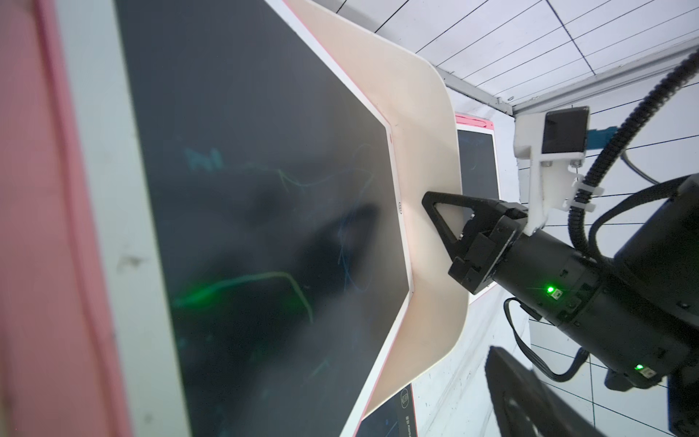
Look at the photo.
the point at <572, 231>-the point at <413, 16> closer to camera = the point at <572, 231>
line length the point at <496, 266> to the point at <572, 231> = 62mm
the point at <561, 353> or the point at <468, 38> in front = the point at <468, 38>
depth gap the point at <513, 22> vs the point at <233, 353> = 229mm
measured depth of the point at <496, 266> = 195mm
